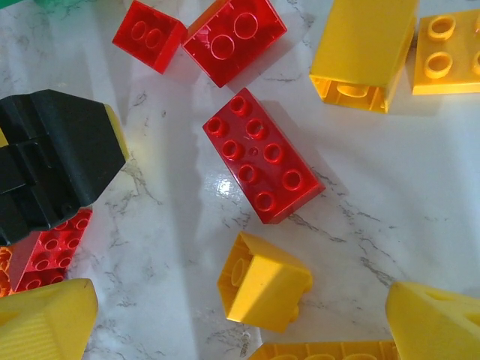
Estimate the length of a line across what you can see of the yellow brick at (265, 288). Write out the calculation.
Physical span ~ 4.1 cm
Endpoints: (223, 269), (298, 304)
Span in the image = sqrt((298 - 223)**2 + (304 - 269)**2) = 83 px
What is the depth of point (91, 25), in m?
0.248
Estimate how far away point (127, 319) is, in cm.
19.1
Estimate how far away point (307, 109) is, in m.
0.154
